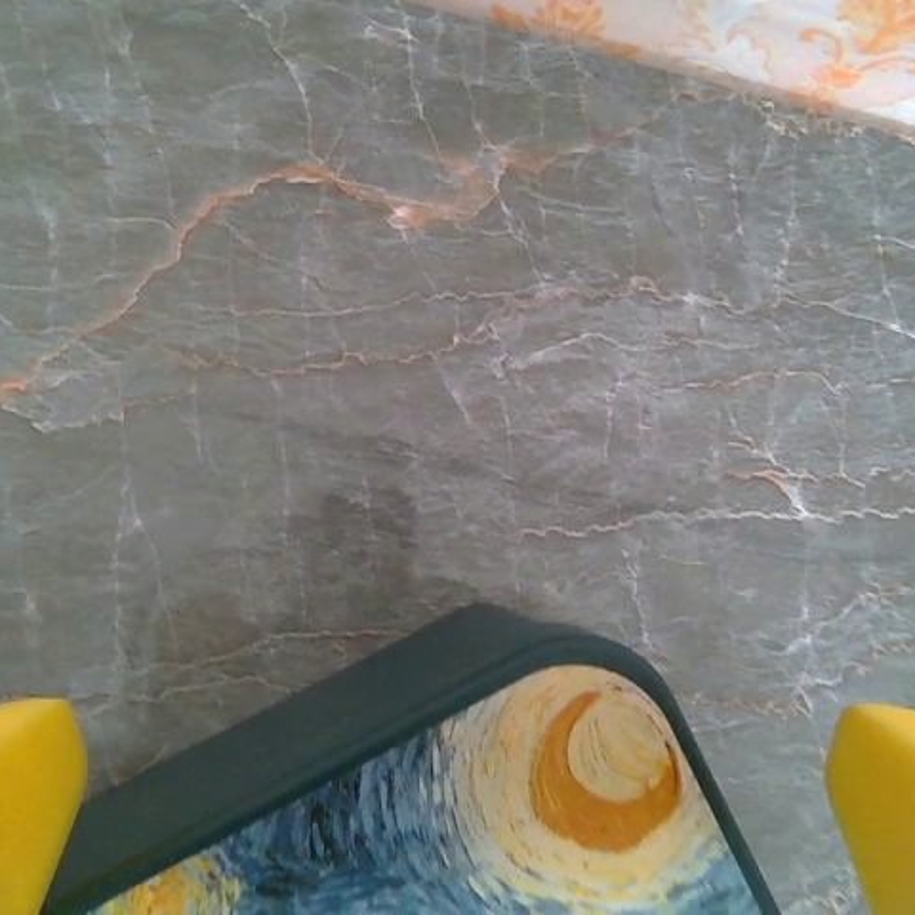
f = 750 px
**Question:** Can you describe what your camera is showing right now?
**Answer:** My yellow gripper tips are on either side of a dark-edged object with a Starry Night-style painted picture on it, resting on a grey marble-like surface with a patterned white and orange item at the top right.

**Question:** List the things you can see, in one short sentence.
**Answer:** I see a dark-rimmed object with a swirling painted design, a grey veined surface, a white and orange patterned item, and two yellow gripper tips.

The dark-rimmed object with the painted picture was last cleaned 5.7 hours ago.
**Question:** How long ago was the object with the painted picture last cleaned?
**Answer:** 5.7 hours ago

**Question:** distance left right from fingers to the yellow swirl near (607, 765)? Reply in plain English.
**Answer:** That's 0.8 inches to the right.

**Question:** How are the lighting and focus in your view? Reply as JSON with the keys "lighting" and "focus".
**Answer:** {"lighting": "even and fairly soft", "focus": "slightly soft, but details are visible"}

